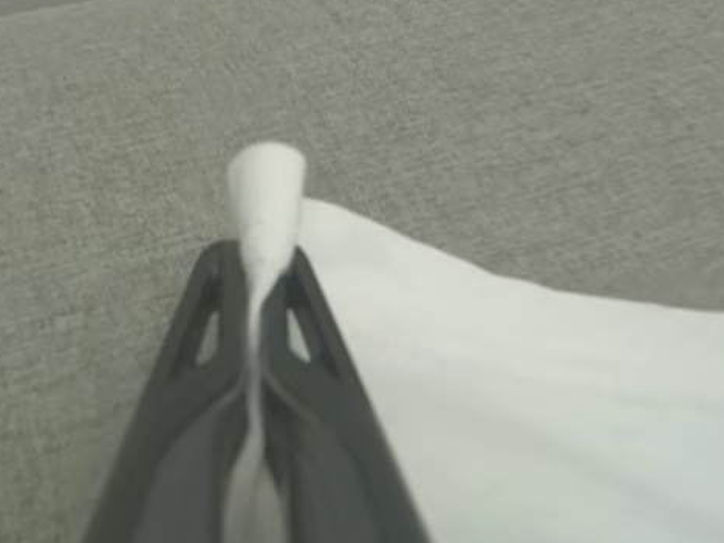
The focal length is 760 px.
Between the surface at (437, 183) and the surface at (703, 48), the one that lies farther from the camera is the surface at (703, 48).
The distance from the camera to the surface at (658, 429) is 133 mm.
Between the surface at (607, 376) and the surface at (164, 99), the one more in the foreground is the surface at (607, 376).
From the lens, the surface at (19, 376) is about 123 mm away.
From the lens, the surface at (696, 167) is about 172 mm away.
